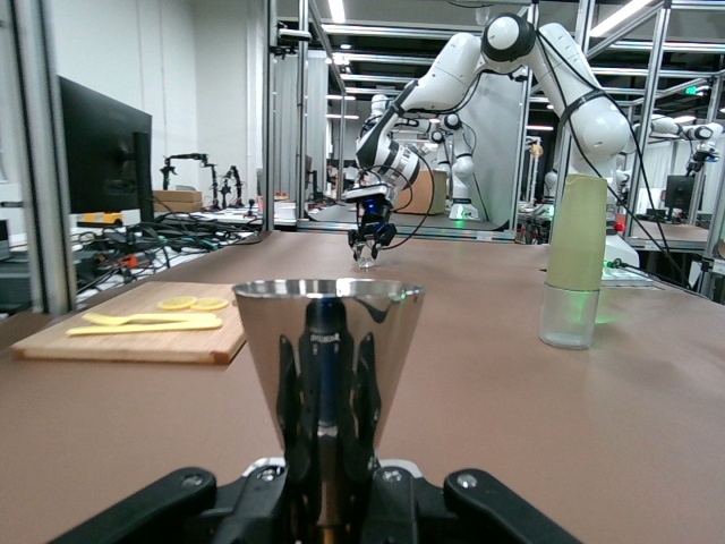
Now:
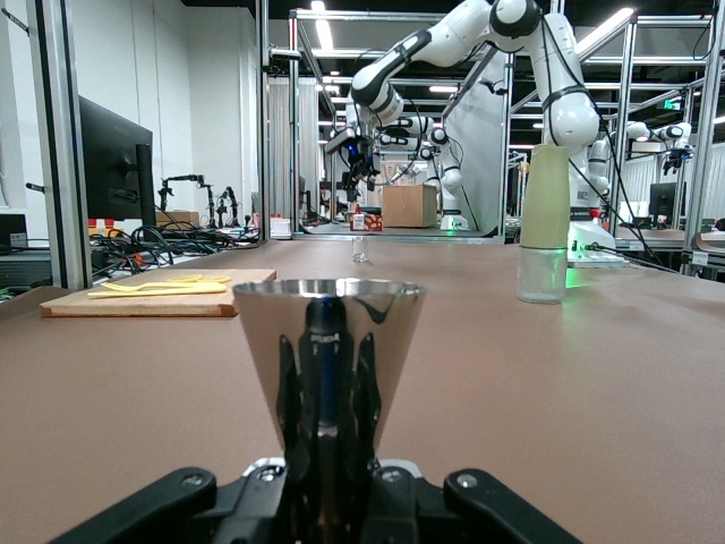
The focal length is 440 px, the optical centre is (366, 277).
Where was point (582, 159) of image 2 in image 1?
[610, 167]
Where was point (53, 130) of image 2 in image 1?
[31, 140]
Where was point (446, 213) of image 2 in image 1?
[456, 202]
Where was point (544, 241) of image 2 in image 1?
[573, 283]
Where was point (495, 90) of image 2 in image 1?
[514, 76]
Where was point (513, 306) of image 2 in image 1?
[535, 353]
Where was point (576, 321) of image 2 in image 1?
[607, 382]
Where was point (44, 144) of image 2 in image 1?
[21, 155]
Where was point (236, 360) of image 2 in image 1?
[225, 449]
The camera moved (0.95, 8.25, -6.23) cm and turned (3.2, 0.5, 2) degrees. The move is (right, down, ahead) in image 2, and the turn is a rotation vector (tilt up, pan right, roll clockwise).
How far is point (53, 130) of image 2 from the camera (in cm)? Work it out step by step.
In image 1: (31, 140)
Lens distortion: small
Corrected for the turn = (31, 140) rotated by (-3.2, -0.5, -2) degrees = (26, 177)
Parallax in y = 177 - 130 = 47 px
Pixels from centre = 177 - 277 = -100 px
Depth = (focal length · move down - pixels from centre · move ahead) / parallax = (440 · 8.25 - (-100) · (-6.23)) / 47 = (3630 - 623) / 47 = 3007 / 47 = 64.0 cm
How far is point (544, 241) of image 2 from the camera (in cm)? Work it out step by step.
In image 1: (573, 283)
Lens distortion: small
Corrected for the turn = (573, 283) rotated by (-3.2, -0.5, -2) degrees = (569, 300)
Parallax in y = 300 - 241 = 59 px
Pixels from centre = 300 - 277 = 23 px
Depth = (focal length · move down - pixels from centre · move ahead) / parallax = (440 · 8.25 - 23 · (-6.23)) / 59 = (3630 - (-143.29)) / 59 = 3773.29 / 59 = 64.0 cm
